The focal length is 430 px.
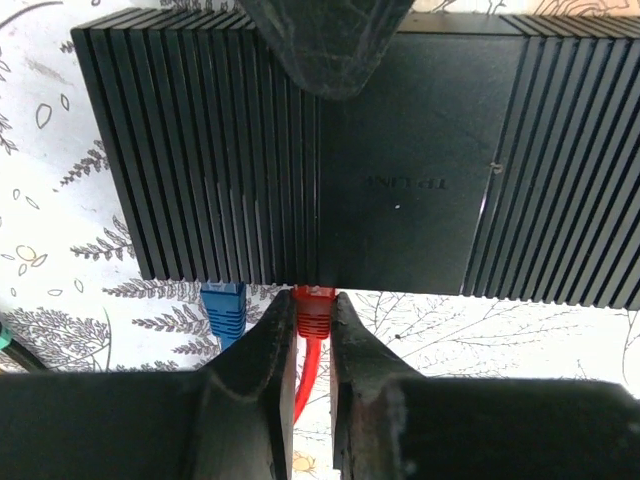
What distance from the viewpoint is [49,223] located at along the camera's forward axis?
14.9 cm

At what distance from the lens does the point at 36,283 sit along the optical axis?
0.544ft

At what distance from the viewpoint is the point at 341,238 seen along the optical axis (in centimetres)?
10.9

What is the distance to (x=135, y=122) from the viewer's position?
0.314 feet

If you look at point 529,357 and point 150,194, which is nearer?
point 150,194

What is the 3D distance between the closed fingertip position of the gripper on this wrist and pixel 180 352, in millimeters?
71

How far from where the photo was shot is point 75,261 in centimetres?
15.8

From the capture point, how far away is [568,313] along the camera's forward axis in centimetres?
15.0

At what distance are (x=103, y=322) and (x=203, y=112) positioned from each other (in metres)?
0.120

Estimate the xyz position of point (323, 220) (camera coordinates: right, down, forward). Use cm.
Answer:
(0.1, -0.5, 10.7)

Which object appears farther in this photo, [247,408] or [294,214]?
[294,214]

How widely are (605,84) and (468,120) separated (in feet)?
0.087

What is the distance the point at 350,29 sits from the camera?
72 mm

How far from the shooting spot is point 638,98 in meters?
0.086

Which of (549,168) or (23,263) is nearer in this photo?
(549,168)

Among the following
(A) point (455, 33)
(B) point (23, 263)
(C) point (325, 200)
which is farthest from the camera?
(B) point (23, 263)

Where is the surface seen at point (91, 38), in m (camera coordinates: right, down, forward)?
(-0.046, -0.041, 0.086)

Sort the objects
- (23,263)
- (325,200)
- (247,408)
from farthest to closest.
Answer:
(23,263) > (325,200) > (247,408)

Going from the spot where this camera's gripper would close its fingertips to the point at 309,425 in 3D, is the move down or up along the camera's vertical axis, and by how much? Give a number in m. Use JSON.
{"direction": "down", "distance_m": 0.068}

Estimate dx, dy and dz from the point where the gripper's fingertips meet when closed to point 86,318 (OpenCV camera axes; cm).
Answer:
(-9.3, 1.2, 2.6)

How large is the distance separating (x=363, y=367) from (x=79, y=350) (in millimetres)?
158

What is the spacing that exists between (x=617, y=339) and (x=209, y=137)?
0.513 feet

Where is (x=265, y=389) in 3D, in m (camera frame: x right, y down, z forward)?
(-0.008, 0.023, 0.066)

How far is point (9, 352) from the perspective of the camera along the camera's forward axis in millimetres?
185

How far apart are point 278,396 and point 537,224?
0.236 feet

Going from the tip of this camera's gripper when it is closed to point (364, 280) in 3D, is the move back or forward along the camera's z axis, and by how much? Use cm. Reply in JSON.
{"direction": "back", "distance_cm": 3.3}

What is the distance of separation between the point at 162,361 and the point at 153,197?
0.106 m
